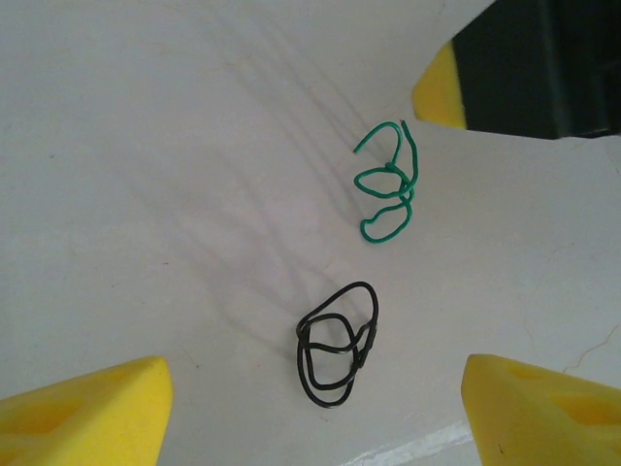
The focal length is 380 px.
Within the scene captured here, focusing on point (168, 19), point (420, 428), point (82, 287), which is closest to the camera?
point (82, 287)

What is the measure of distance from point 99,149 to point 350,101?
5.94 inches

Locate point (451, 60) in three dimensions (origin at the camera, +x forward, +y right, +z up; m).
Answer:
(0.149, 0.055, 0.067)

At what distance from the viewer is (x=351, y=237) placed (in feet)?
0.730

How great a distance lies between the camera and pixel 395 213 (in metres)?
0.235

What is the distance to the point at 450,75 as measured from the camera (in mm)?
150

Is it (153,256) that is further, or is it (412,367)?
(412,367)

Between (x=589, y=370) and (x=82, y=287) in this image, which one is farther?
(x=589, y=370)

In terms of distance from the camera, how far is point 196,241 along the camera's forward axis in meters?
0.199

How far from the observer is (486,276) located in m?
0.240

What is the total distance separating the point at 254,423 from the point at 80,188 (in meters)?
0.145

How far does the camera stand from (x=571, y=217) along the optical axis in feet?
0.892

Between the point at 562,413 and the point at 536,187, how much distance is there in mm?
246

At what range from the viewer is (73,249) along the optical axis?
0.183 meters

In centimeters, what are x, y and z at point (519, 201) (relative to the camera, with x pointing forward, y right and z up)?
(26.3, 14.5, 2.2)

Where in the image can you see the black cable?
[335,345]

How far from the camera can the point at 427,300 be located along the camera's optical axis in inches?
8.84

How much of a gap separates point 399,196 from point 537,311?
4.58 inches
